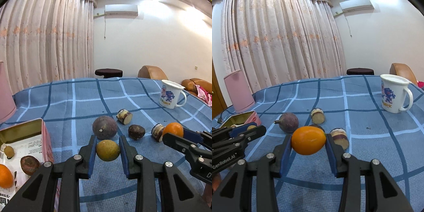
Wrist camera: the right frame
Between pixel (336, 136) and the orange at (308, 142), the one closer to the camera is the orange at (308, 142).
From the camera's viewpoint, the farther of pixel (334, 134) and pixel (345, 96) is pixel (345, 96).
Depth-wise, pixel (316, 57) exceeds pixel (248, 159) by 59.9 inches.
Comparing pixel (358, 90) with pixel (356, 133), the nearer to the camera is pixel (356, 133).
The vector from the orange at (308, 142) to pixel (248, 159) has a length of 6.7 inches.
